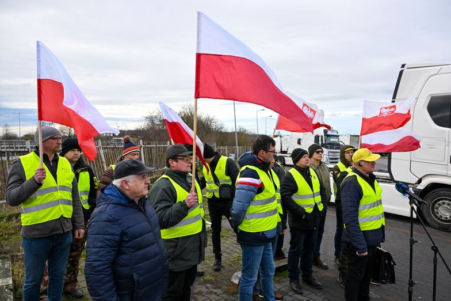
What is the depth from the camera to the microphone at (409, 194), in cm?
356.6
